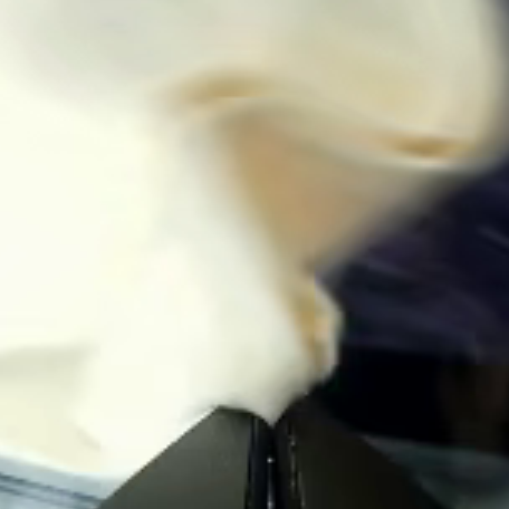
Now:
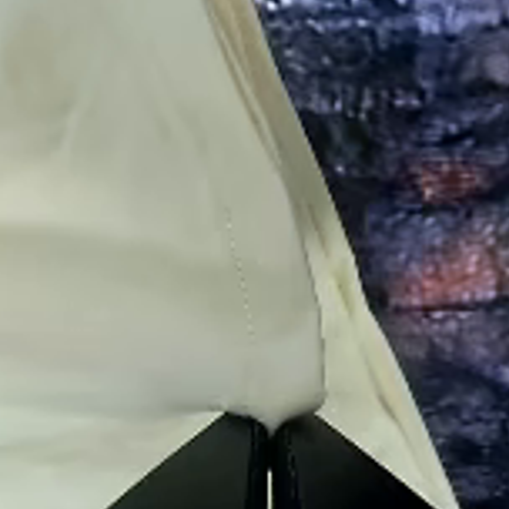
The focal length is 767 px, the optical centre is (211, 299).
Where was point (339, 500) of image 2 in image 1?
on the gripper
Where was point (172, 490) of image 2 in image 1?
on the gripper
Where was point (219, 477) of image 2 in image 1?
on the gripper
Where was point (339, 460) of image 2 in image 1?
on the gripper
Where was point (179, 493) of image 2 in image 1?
on the gripper
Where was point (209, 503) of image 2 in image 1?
on the gripper
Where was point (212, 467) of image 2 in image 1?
on the gripper
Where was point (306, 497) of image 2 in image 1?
on the gripper
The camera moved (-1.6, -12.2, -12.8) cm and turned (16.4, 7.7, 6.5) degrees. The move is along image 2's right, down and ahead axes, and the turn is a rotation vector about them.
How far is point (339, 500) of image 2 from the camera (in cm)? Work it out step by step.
In image 1: it moves with the camera, so can't triangulate
Depth ≈ 11.2 cm
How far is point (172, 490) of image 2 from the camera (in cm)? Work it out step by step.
In image 1: it moves with the camera, so can't triangulate
Depth ≈ 11.5 cm
